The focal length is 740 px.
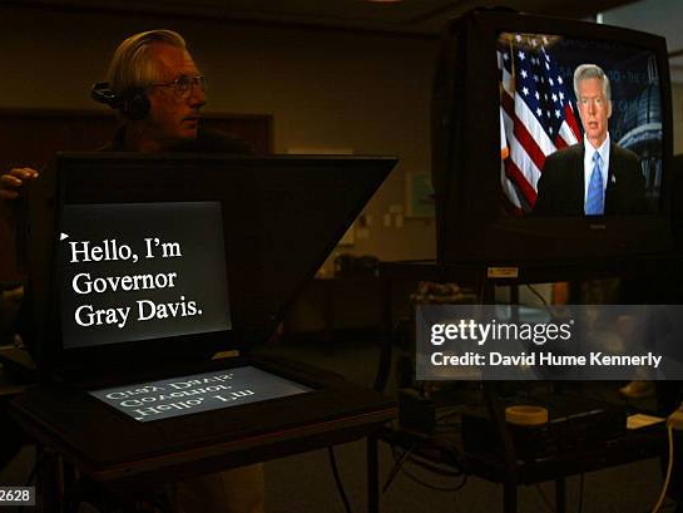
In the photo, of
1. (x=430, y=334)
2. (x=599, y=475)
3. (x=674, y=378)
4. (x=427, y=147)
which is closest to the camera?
(x=674, y=378)

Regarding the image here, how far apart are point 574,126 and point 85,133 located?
4.77 meters

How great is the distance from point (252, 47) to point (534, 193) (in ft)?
16.2

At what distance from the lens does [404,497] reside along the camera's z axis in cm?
285

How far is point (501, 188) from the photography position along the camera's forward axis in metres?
1.23

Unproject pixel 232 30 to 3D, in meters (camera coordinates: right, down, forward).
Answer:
(-0.85, -1.76, 5.78)

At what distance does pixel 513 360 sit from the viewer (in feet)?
5.16

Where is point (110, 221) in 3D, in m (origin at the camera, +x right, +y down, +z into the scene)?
(-0.27, -0.04, 0.85)

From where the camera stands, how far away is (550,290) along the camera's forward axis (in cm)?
649

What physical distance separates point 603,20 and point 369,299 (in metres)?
2.96

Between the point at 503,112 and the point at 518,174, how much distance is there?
109 mm

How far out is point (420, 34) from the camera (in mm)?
6456

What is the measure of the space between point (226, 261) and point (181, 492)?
50 centimetres

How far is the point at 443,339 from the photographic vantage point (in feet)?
6.36

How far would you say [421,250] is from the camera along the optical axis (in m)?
6.69

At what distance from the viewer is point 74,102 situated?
208 inches

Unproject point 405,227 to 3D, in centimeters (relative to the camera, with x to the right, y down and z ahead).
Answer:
(57, -26, 659)

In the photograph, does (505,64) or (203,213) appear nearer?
(203,213)

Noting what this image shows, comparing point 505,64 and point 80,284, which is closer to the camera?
point 80,284

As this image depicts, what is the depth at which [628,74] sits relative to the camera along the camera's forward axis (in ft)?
4.57

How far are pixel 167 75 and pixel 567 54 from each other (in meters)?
0.69

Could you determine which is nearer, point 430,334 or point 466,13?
point 466,13

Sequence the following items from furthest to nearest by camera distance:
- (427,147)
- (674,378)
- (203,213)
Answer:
(427,147)
(674,378)
(203,213)
